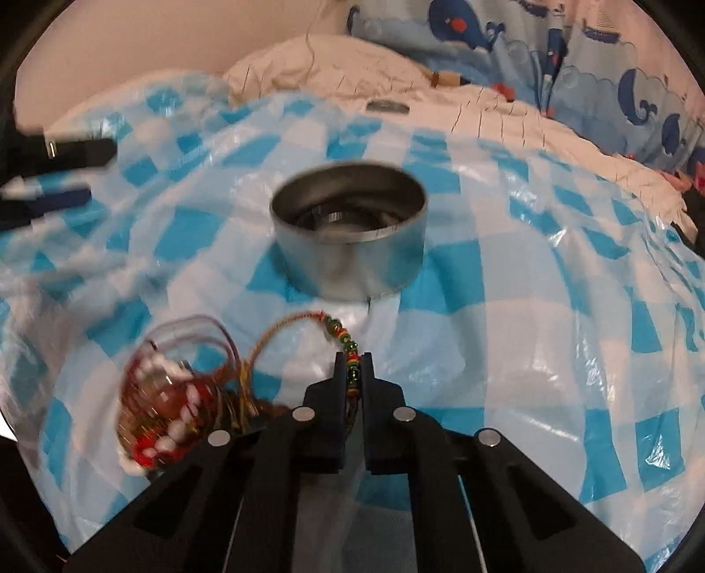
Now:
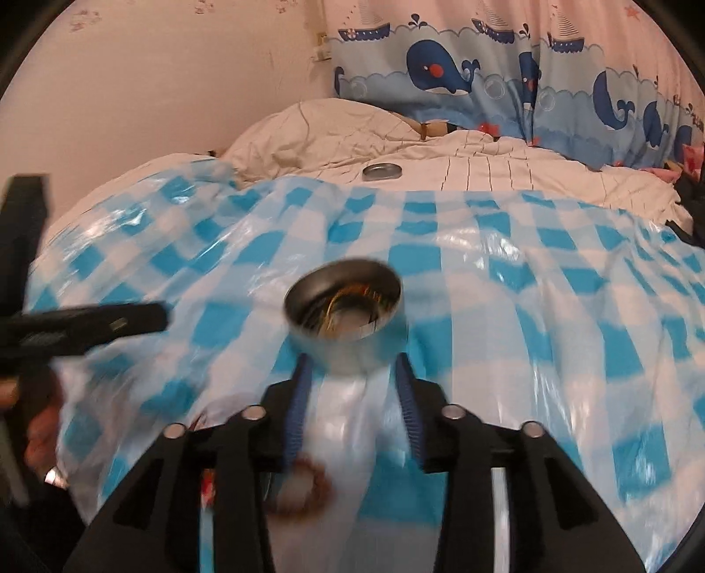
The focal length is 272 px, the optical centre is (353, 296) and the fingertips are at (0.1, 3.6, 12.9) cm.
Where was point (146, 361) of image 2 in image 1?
[100, 277]
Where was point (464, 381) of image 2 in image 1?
[499, 316]
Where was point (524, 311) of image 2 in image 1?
[558, 254]
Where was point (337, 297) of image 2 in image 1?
[336, 209]
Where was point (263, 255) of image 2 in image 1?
[251, 159]
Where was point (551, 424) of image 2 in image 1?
[587, 383]
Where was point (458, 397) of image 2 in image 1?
[492, 334]
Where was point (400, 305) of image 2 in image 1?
[423, 215]
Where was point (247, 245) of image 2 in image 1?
[233, 151]
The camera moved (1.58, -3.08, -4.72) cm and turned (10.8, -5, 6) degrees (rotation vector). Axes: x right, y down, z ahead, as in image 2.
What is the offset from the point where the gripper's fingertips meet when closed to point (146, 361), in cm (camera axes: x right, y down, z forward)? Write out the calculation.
In image 1: (100, 277)
Lens distortion: too large to triangulate
Depth ≈ 23.1 cm
Right of the camera ≈ -23.1 cm
Down from the camera ≈ 7.2 cm
From the fingertips = (right, down, depth) − fingertips = (-23.1, 7.2, 23.1) − (0.1, 3.6, 12.9) = (-23.2, 3.6, 10.2) cm
Between the fingers? no
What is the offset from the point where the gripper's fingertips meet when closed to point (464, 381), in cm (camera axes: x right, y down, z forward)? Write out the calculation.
In image 1: (499, 316)
Lens distortion: significant, but it mostly cancels in the depth
Without the rotation = (499, 316) rotated by (-10.8, 5, -6) degrees = (540, 353)
Shift in x = 540 − 464 = 76 px
Pixels from centre = 540 − 353 = 187 px
Depth = (focal length × move right − pixels from centre × move ahead) ÷ shift = (272 × 1.58 − 187 × (-4.72)) ÷ 76 = (429.76 − (-882.64)) ÷ 76 = 1312.4 ÷ 76 = 17.3 cm
Right of the camera ≈ 7.7 cm
Down from the camera ≈ 5.9 cm
From the fingertips = (right, down, depth) − fingertips = (7.7, 5.9, 17.3) − (0.1, 3.6, 12.9) = (7.6, 2.3, 4.4) cm
Between the fingers? no
